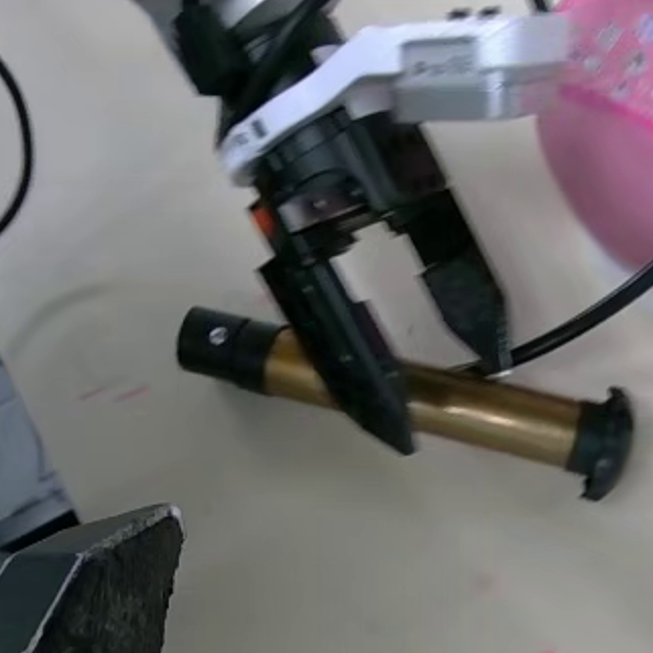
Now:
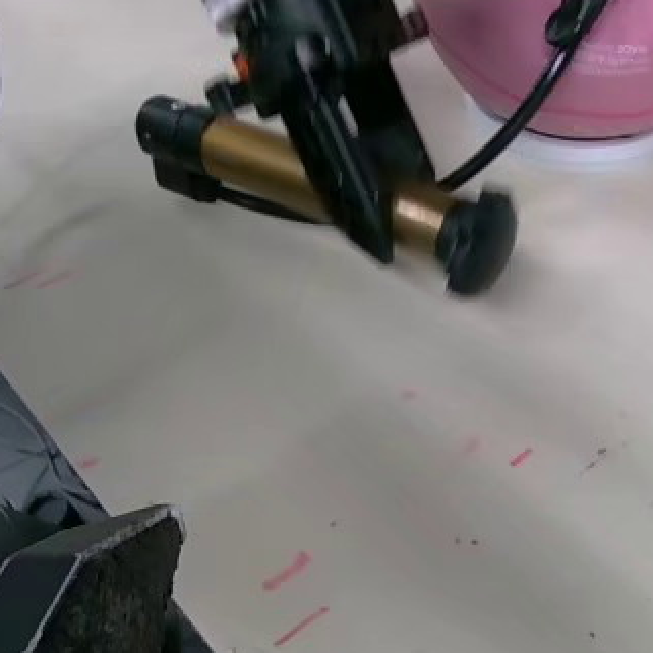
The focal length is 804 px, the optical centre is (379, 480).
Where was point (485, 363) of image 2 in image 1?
[569, 559]
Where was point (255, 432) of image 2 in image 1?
[318, 612]
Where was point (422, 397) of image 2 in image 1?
[497, 594]
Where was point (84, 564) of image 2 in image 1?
on the gripper
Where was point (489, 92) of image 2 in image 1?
[609, 246]
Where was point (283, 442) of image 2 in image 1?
[346, 629]
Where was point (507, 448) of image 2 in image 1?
out of view
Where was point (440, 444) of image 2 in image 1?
out of view
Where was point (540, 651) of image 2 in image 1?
out of view
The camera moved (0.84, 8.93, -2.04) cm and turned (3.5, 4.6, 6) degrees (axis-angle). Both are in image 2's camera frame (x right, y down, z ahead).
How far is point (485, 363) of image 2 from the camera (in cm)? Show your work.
Match in image 1: (569, 559)
Lens distortion: small
With the camera's turn undone = (569, 559) rotated by (-3.5, -4.6, -6) degrees = (513, 590)
Disparity in y = 590 - 363 = 227 px
Pixels from centre = 590 - 480 = 110 px
Depth = (focal length · move down - pixels from centre · move ahead) / disparity = (804 · 8.93 - 110 · (-2.04)) / 227 = (7179.72 - (-224.4)) / 227 = 7404.12 / 227 = 32.6 cm
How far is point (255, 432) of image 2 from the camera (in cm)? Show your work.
Match in image 1: (318, 612)
Lens distortion: small
With the camera's turn undone = (318, 612) rotated by (-3.5, -4.6, -6) degrees = (269, 674)
Disparity in y = 674 - 432 = 242 px
Pixels from centre = 674 - 480 = 194 px
Depth = (focal length · move down - pixels from centre · move ahead) / disparity = (804 · 8.93 - 194 · (-2.04)) / 242 = (7179.72 - (-395.76)) / 242 = 7575.48 / 242 = 31.3 cm
